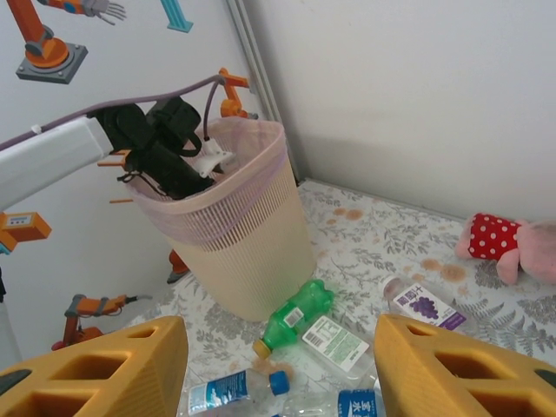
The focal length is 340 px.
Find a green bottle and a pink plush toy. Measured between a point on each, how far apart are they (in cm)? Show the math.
Green bottle: pixel (292, 319), depth ~ 55.0 cm
Pink plush toy: pixel (512, 242), depth ~ 53.5 cm
Gap in the image plane ~ 36.9 cm
Depth gap = 55.0 - 53.5 = 1.5 cm
Distance = sqrt(gap in the image plane**2 + depth gap**2) = sqrt(36.9**2 + 1.5**2) = 36.9 cm
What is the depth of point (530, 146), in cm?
54.4
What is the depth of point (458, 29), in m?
0.522
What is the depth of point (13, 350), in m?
0.411
